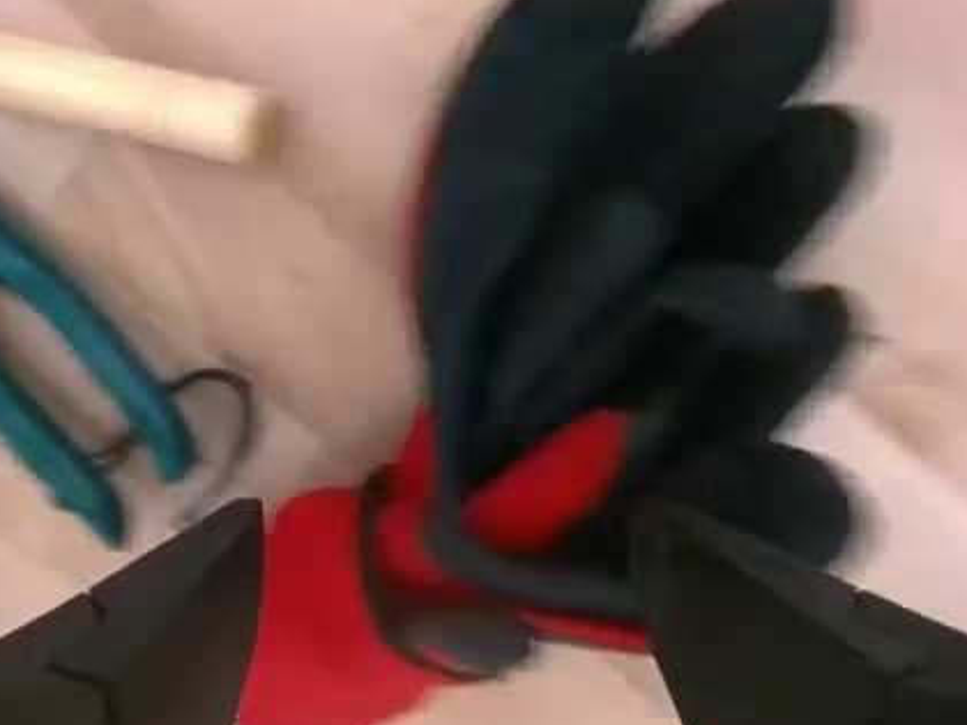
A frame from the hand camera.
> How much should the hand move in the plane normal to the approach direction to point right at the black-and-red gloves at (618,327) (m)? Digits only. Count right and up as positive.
0.032, 0.020
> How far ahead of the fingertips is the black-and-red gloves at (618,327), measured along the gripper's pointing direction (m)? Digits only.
0.035
